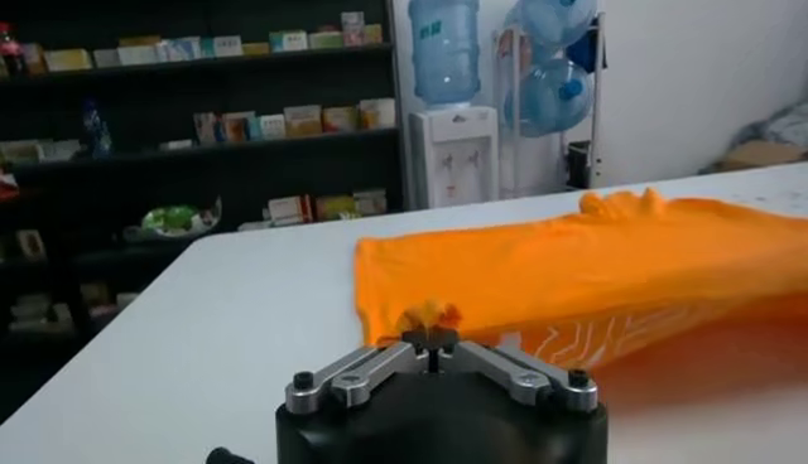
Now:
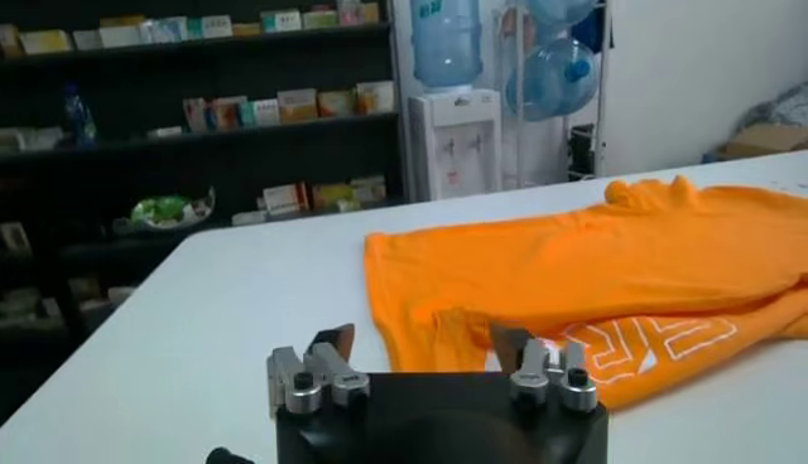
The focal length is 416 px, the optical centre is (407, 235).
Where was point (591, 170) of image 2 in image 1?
[586, 185]
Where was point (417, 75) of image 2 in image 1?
[417, 92]
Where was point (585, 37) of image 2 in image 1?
[579, 57]
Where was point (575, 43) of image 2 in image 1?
[569, 63]
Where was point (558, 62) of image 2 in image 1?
[553, 81]
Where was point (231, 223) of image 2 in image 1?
[235, 232]
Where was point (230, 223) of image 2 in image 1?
[234, 232]
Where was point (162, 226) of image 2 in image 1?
[170, 234]
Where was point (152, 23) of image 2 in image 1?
[167, 42]
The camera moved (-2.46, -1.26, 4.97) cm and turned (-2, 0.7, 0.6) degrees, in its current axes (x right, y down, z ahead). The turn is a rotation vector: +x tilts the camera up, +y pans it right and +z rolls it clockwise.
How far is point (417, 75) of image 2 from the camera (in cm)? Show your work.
In image 1: (417, 92)
Lens distortion: small
Without the rotation = (417, 92) rotated by (2, -0.7, -0.6) degrees = (410, 76)
Shift in x = 410 - 417 = -7 px, too small to triangulate
Depth by eye ≈ 158.1 cm
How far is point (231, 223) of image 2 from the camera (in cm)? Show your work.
In image 1: (235, 232)
Lens distortion: small
Without the rotation = (235, 232) rotated by (2, -0.7, -0.6) degrees = (229, 219)
Shift in y = 219 - 223 = -4 px, too small to triangulate
Depth by eye ≈ 172.9 cm
